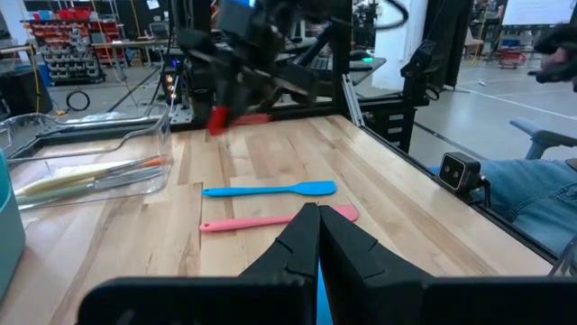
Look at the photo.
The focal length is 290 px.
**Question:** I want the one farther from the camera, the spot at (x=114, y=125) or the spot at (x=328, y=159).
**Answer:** the spot at (x=114, y=125)

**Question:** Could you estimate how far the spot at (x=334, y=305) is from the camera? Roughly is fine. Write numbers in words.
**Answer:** eight centimetres

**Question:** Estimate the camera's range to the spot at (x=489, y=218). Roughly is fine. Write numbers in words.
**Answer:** thirty-two centimetres

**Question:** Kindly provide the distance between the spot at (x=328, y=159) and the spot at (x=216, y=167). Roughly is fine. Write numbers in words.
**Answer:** sixteen centimetres

